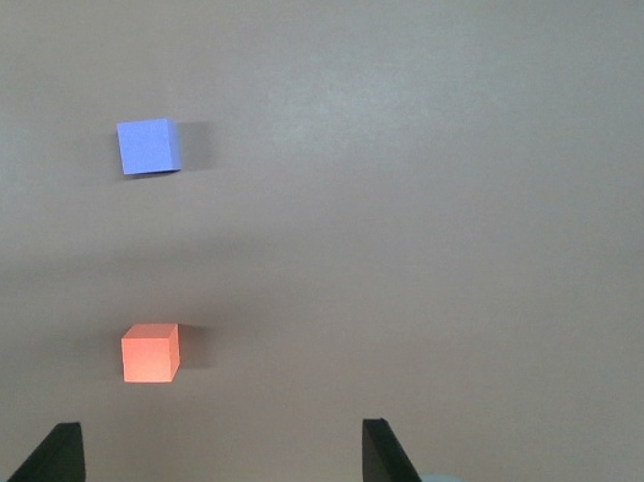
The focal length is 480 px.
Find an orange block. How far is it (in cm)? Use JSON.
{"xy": [149, 345], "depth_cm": 61.0}
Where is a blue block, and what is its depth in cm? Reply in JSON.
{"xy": [149, 142], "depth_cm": 56.4}
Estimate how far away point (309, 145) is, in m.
0.613
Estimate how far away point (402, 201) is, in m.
0.622
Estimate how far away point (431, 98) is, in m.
0.596
